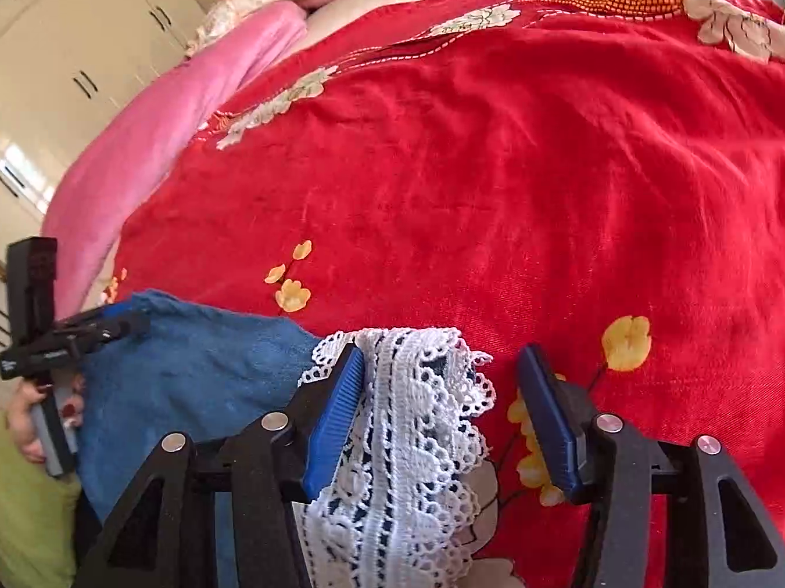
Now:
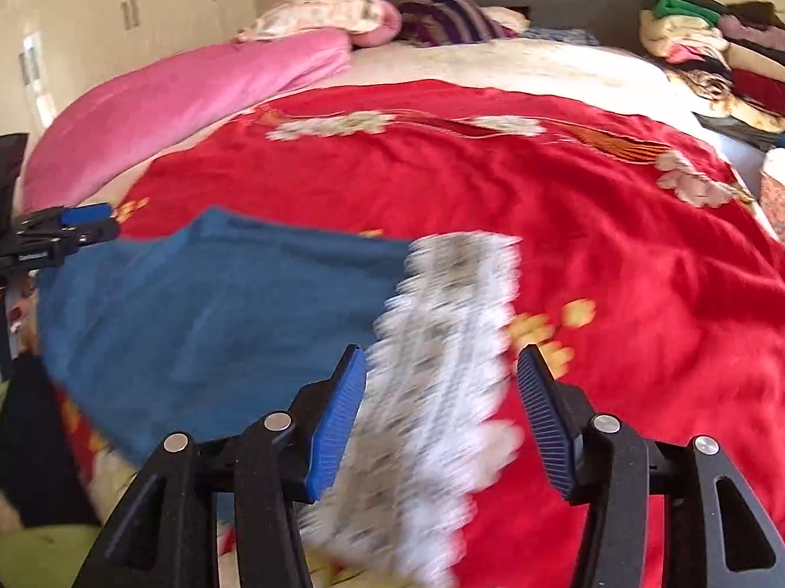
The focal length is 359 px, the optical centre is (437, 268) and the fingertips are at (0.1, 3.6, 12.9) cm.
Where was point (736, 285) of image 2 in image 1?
out of view
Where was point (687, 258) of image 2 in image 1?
out of view
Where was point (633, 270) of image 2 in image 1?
[714, 203]
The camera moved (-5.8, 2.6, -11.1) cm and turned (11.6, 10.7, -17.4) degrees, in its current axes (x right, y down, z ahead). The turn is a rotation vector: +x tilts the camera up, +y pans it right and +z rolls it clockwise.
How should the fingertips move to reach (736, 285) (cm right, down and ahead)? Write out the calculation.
Match in image 1: out of view, so can't triangulate
Depth ≈ 20.6 cm
Right of the camera ≈ 23.1 cm
Down from the camera ≈ 1.3 cm
Offset = (right, down, depth) - fingertips = (23.1, 1.3, 20.6) - (0.1, 3.6, 12.9) = (23.0, -2.3, 7.7) cm
Between the fingers? no
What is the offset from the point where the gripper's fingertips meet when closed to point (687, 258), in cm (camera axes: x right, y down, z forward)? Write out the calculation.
Match in image 1: out of view, so can't triangulate
Depth ≈ 23.7 cm
Right of the camera ≈ 19.9 cm
Down from the camera ≈ -0.9 cm
Offset = (right, down, depth) - fingertips = (19.9, -0.9, 23.7) - (0.1, 3.6, 12.9) = (19.8, -4.5, 10.8) cm
Between the fingers? no
